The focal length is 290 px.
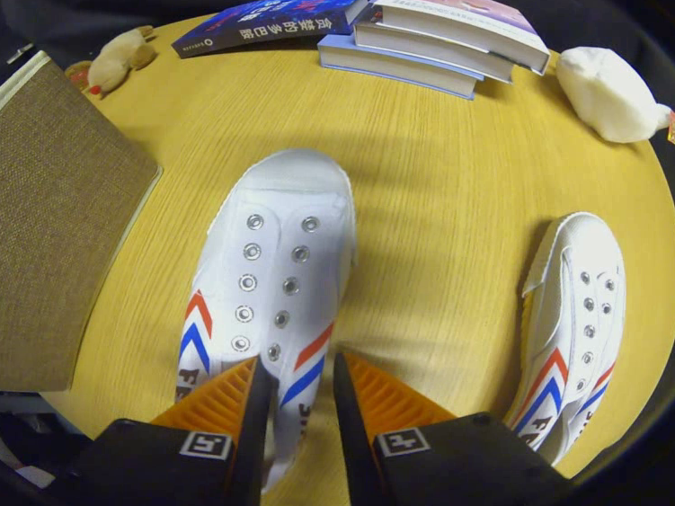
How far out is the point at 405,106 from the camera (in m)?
0.240

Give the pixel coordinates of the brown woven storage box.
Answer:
(26, 240)

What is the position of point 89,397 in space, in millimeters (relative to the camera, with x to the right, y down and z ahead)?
(-211, 152, 157)

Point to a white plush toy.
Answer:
(611, 97)

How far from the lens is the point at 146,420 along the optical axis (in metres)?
0.153

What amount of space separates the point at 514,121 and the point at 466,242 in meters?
0.171

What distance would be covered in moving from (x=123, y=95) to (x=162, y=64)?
0.088 m

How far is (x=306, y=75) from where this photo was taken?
263mm

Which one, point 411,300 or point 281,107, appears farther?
point 281,107

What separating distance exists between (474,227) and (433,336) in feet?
0.293

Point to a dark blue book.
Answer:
[273, 21]

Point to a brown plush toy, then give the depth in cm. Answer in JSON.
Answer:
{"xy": [121, 56], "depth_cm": 27.5}

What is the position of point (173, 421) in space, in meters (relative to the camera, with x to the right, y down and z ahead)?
(-0.054, 0.069, 0.075)

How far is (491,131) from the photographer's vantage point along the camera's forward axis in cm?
22.4

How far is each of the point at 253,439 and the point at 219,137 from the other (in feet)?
0.872

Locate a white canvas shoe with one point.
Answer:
(273,240)

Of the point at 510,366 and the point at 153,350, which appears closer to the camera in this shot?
the point at 510,366

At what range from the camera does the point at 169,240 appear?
0.205m

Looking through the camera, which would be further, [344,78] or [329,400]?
[344,78]

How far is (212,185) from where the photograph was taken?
0.719ft

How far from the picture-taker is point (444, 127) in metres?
0.228

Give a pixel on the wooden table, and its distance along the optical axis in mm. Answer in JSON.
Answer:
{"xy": [439, 178], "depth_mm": 209}

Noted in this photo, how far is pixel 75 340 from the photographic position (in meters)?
0.164
